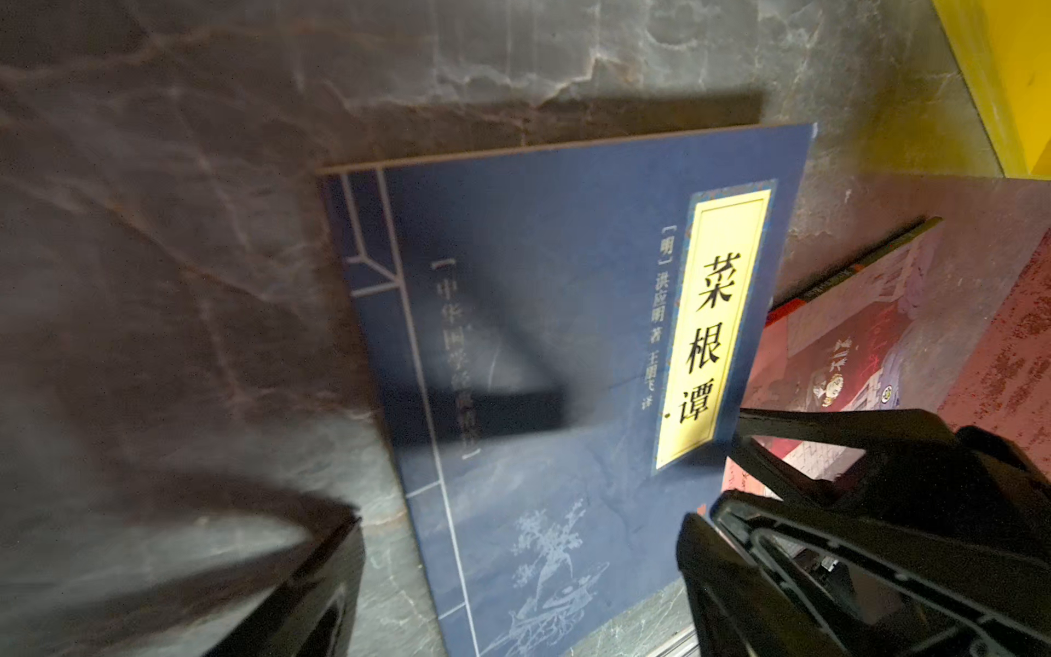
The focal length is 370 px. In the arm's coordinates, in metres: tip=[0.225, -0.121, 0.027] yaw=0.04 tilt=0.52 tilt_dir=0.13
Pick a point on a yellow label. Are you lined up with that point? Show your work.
Yellow label: at (728, 220)
Where the gripper would land: (493, 499)
Offset right in the picture ~ 0.075 m
Offset up in the picture ~ 0.067 m
Picture right, in the arm's axes = (cos(yaw), sin(yaw)) = (cos(0.04), sin(0.04)) = (0.999, 0.040)
Picture up, in the arm's axes = (-sin(yaw), cos(yaw)) = (-0.040, 0.999)
Move = offset right * picture right + offset up * picture up = 0.075 * (0.999, 0.040) + 0.067 * (-0.040, 0.999) = (0.072, 0.070) m
Target = tip + move = (0.225, -0.121) + (0.072, 0.070) = (0.297, -0.051) m
Length of the move = sqrt(0.072**2 + 0.070**2) = 0.100 m
Lined up (within 0.02 m)? 0.100 >= 0.02, so no
